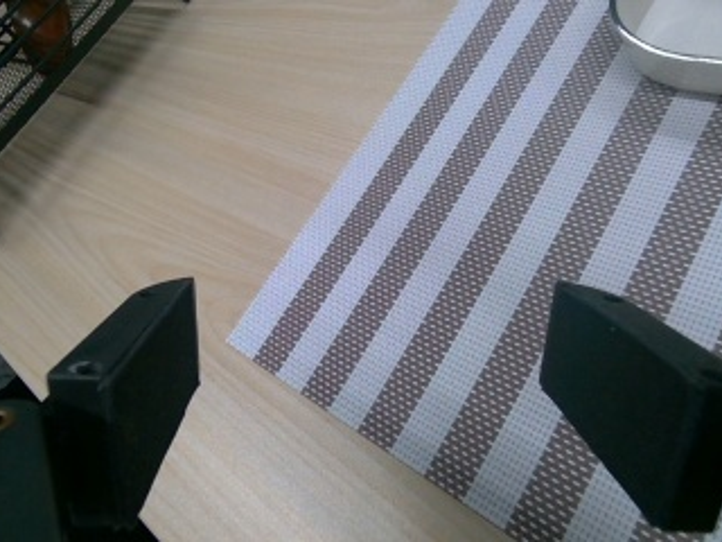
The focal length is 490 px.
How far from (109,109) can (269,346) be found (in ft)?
0.656

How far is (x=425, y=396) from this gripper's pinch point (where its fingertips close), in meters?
0.046

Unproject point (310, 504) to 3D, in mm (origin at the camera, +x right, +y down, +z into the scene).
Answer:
(-15, 67, 139)

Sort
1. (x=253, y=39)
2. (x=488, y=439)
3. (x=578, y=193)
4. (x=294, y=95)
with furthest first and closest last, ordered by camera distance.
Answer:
1. (x=253, y=39)
2. (x=294, y=95)
3. (x=578, y=193)
4. (x=488, y=439)

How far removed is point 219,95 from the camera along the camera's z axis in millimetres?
244

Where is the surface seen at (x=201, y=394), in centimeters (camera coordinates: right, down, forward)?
(-5.6, 4.3, 16.7)

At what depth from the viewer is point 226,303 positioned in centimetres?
18.2

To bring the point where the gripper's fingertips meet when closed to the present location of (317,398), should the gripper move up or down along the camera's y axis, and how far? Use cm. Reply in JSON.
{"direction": "down", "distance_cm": 3.3}

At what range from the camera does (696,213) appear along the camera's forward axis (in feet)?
0.471

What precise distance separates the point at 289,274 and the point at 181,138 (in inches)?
4.33

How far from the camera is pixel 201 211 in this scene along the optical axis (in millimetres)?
209

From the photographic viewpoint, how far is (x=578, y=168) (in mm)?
161

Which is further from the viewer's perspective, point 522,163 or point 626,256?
point 522,163

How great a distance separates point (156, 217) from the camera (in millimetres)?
217

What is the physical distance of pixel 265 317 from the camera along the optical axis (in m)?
0.173

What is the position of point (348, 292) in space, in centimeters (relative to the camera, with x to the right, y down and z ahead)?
(-0.5, 0.7, 16.8)

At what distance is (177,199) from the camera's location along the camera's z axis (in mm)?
219

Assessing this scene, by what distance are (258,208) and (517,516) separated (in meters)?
0.140

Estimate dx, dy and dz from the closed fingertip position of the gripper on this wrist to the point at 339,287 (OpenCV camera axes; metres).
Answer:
(-0.007, -0.001, 0.057)

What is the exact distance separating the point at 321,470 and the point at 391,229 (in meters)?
0.082

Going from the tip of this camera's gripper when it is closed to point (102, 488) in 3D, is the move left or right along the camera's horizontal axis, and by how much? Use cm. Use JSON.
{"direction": "left", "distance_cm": 3.4}

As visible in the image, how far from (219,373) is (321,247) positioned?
0.190ft

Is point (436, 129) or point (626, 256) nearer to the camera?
point (626, 256)

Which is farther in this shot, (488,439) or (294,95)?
(294,95)

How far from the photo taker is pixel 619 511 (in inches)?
4.63

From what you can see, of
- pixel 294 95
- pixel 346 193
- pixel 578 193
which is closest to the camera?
pixel 578 193

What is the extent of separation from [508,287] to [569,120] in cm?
6.5
